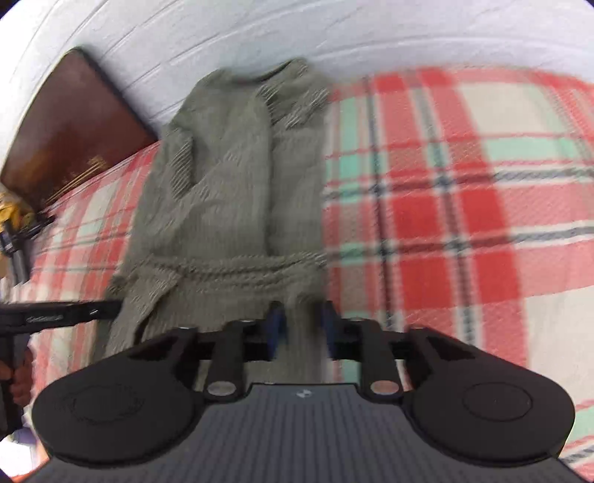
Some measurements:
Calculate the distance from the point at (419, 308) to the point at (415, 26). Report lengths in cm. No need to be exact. 30 centimeters
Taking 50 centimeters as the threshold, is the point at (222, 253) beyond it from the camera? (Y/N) N
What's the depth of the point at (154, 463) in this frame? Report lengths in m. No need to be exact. 0.03 meters
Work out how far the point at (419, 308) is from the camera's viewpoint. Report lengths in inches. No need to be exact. 7 inches
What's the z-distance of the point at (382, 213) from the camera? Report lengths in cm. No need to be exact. 21 centimeters
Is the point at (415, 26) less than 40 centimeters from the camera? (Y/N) Y
